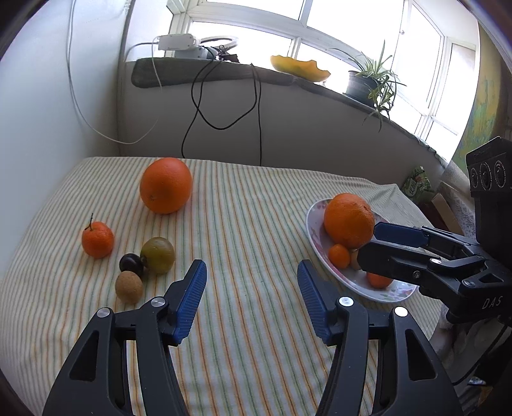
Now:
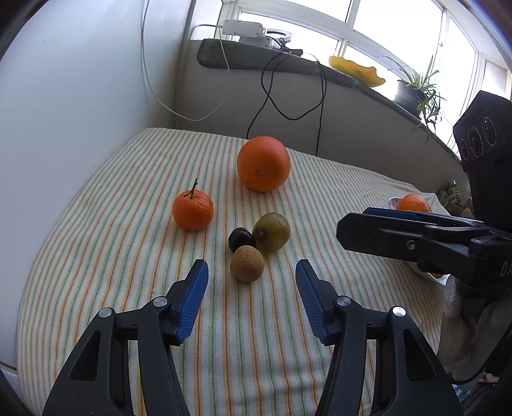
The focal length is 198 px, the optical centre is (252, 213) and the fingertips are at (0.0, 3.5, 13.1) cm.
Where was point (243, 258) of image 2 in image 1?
[119, 284]
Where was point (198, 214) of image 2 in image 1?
[97, 244]
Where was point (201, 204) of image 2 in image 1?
[97, 235]
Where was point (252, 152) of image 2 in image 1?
[145, 179]
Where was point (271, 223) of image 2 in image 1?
[150, 249]
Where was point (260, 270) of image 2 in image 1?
[137, 293]
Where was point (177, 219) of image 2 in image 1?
[84, 249]
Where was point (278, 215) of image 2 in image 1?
[159, 239]
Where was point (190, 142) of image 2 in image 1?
[116, 169]
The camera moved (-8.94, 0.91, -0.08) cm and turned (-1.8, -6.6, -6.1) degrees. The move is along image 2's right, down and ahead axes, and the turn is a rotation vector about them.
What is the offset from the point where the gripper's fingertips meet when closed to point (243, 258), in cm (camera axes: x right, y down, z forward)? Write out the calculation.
Same point in image 1: (119, 284)
Lens distortion: too large to triangulate
Depth ≈ 13.8 cm
Right of the camera ≈ -0.7 cm
Down from the camera ≈ 3.3 cm
Offset = (right, down, depth) - fingertips = (-0.7, 3.3, 13.8) - (0.0, 3.5, 13.1) = (-0.7, -0.2, 0.7) cm
Between the fingers? maybe
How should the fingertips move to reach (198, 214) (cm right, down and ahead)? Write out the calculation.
Same point in image 1: (97, 244)
Lens distortion: too large to triangulate
Depth ≈ 16.1 cm
Right of the camera = (x - centre x) × depth / focal length = (198 - 252) × 16.1 / 198 = -4.4 cm
Down from the camera = (y - centre y) × depth / focal length = (214 - 213) × 16.1 / 198 = 0.1 cm
Offset = (right, down, depth) - fingertips = (-4.4, 0.1, 16.1) - (0.0, 3.5, 13.1) = (-4.4, -3.4, 3.0) cm
Between the fingers? no
